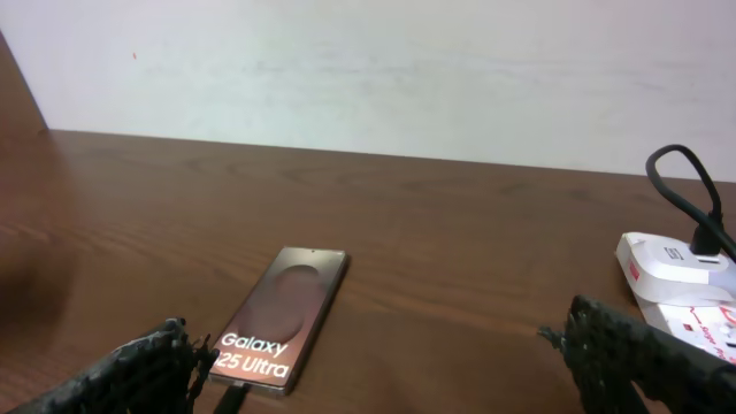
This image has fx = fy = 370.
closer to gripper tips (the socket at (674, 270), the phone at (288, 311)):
The phone
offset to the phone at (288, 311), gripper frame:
2.6 inches to the left; 5.7 inches down; 7.1 inches forward
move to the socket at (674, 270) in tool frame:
9.1 inches to the right; 3.5 inches down; 6.4 inches forward
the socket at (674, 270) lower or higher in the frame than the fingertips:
Higher
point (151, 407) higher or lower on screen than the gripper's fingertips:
Lower
